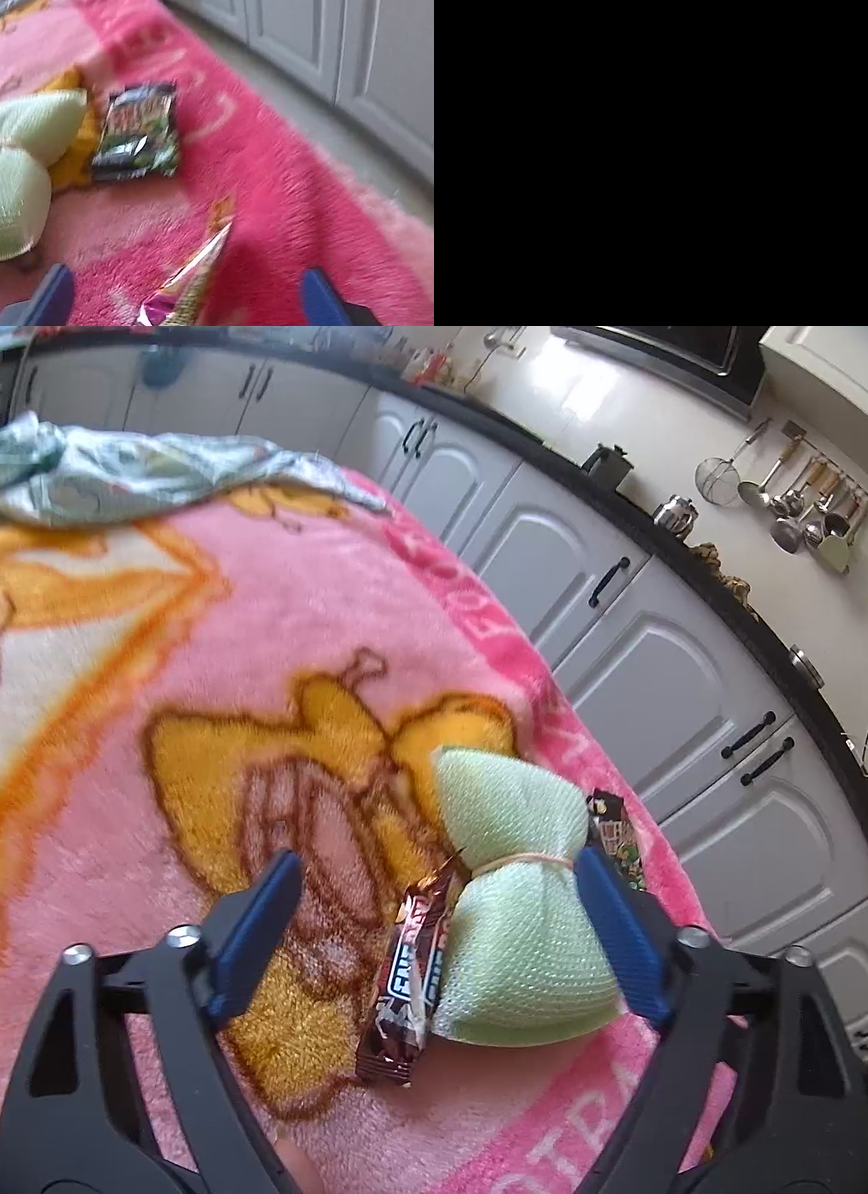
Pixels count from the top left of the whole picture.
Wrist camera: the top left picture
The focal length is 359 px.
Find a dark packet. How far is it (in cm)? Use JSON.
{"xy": [139, 140], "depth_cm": 21.5}
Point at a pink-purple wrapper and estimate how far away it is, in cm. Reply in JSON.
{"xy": [183, 307], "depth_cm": 13.2}
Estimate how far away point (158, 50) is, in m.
0.298
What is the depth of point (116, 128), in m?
0.222
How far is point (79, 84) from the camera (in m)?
0.278
